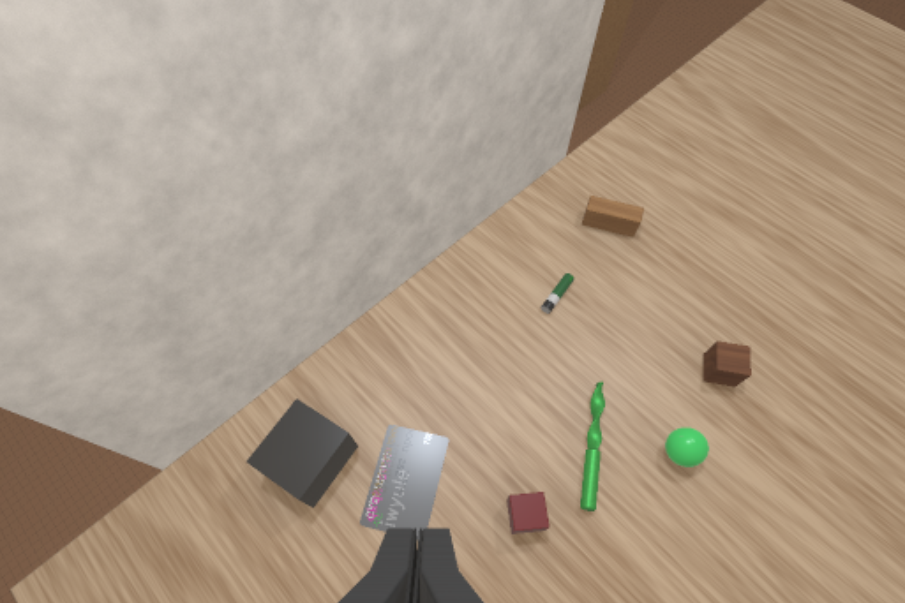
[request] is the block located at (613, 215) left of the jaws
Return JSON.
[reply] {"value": false}
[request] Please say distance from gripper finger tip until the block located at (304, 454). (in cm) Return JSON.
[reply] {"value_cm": 26.7}
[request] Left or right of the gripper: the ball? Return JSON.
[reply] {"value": "right"}
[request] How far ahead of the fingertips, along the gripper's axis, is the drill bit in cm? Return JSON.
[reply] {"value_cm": 26.4}
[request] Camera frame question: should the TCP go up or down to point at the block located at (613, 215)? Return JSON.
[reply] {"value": "up"}
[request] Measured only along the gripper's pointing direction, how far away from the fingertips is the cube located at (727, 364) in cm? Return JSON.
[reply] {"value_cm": 28.9}
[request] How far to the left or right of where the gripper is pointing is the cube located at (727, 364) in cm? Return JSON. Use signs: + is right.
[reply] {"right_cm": 24.2}
